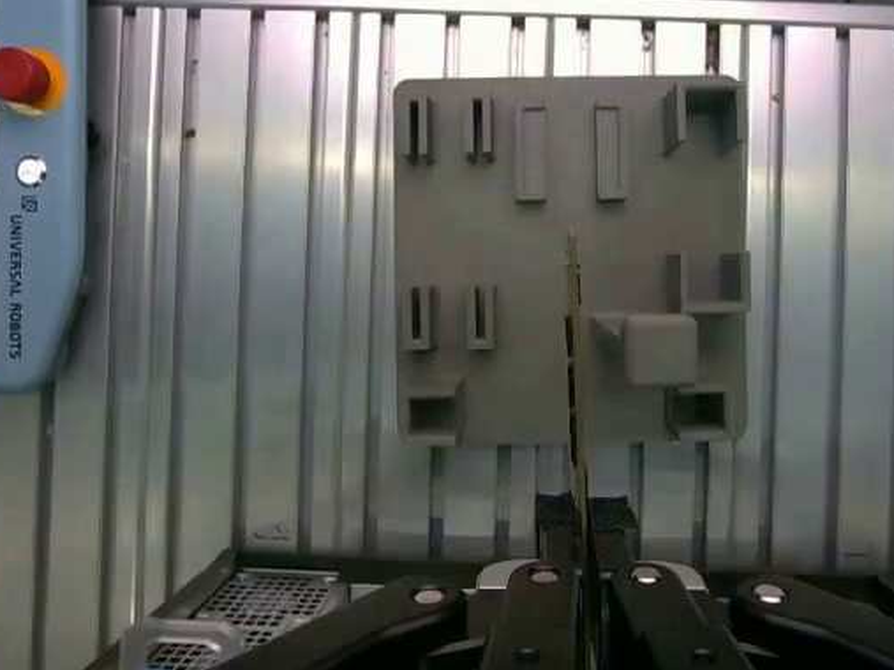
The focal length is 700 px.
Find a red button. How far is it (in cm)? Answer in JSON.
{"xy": [16, 74], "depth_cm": 36.4}
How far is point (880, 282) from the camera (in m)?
0.422
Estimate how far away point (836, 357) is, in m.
0.421
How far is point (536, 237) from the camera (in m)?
0.415
